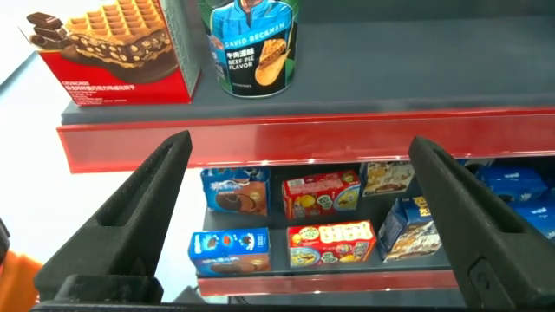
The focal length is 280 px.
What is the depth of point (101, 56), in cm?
19.7
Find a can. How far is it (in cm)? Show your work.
Location: (251, 27)
Edges: (211, 48), (296, 48)
Span in pixels = 296 - 211 = 85 px
Physical span ≈ 6.4 cm
Depth = focal length × physical span / span in pixels = 280 × 6.4 / 85 = 21.1 cm
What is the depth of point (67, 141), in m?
0.225
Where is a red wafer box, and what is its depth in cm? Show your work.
Location: (340, 243)
Edges: (289, 247), (376, 239)
Span in pixels = √((376 - 289)² + (247 - 239)²) = 87 px
Physical span ≈ 14.9 cm
Depth = focal length × physical span / span in pixels = 280 × 14.9 / 87 = 48.0 cm
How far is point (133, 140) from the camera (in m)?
0.226
